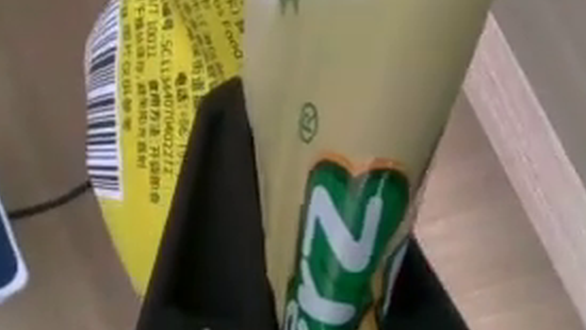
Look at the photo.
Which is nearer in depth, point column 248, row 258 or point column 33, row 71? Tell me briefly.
Pretty sure it's point column 248, row 258.
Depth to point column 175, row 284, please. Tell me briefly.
Somewhere near 3.2 inches.
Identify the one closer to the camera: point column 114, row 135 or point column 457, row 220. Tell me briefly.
Point column 114, row 135, I think.
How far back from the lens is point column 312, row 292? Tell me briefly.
The camera is 2.7 inches from point column 312, row 292.
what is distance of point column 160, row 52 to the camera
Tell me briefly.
Close to 4.8 inches.
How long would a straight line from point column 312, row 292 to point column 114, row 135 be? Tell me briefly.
It's about 3.0 inches.
